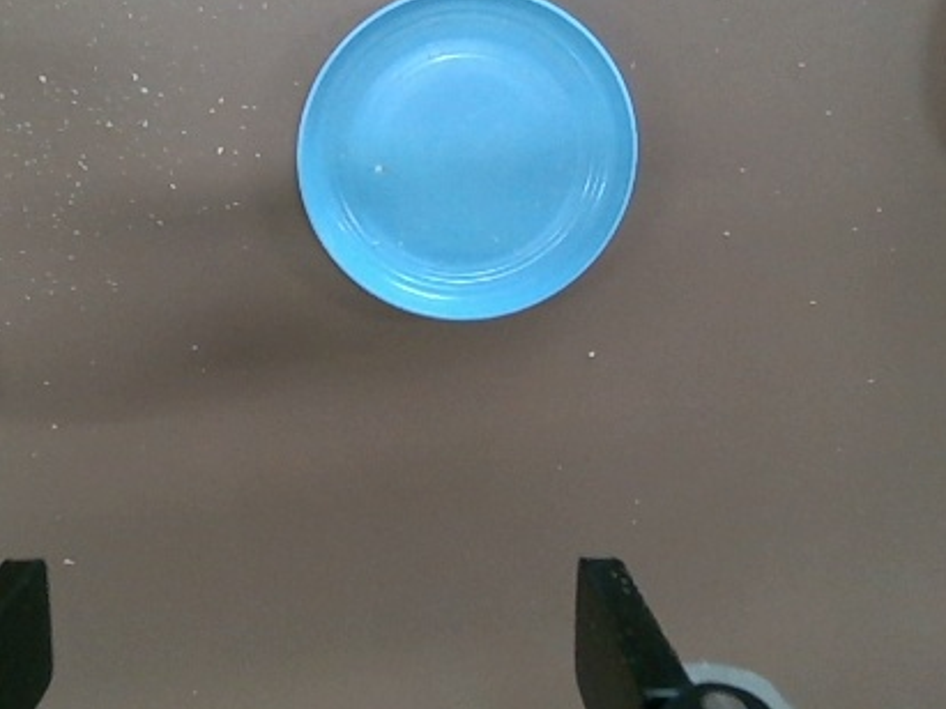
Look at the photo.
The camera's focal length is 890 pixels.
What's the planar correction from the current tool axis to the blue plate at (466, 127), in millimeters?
right 64 mm / up 96 mm

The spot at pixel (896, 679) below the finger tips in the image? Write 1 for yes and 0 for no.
1

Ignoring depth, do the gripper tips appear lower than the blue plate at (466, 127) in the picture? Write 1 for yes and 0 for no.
1

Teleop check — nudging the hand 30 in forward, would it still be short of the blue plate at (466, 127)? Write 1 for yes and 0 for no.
0

